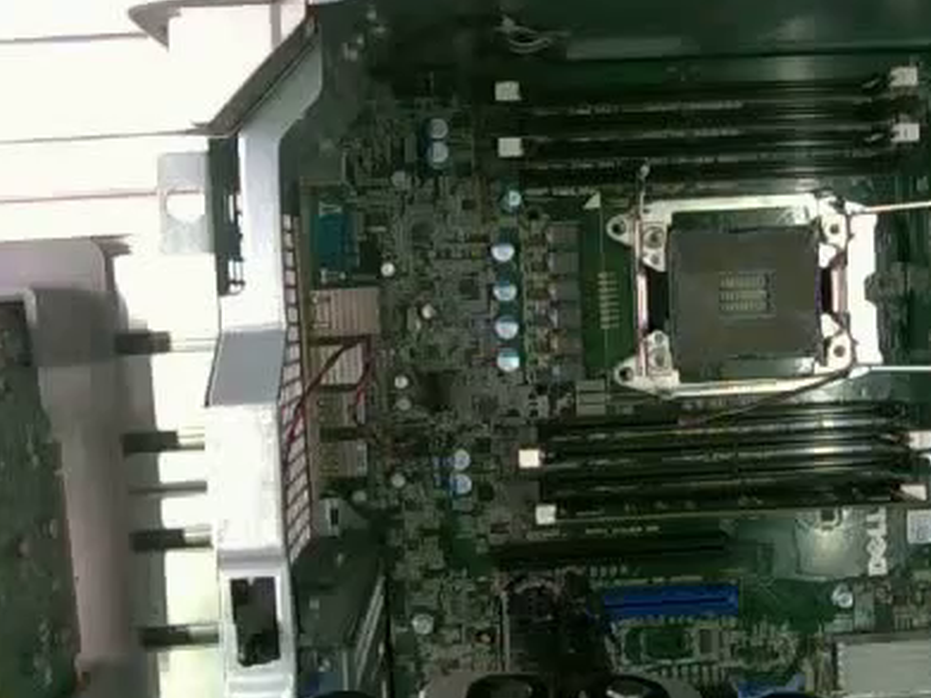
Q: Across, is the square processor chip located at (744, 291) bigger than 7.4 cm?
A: Nope.
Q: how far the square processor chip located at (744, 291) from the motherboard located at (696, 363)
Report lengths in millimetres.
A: It's about 33 mm.
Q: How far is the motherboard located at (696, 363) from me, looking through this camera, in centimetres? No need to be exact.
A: It's roughly 36 cm from the lens.
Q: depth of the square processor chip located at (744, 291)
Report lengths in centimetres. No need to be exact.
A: 36 cm or so.
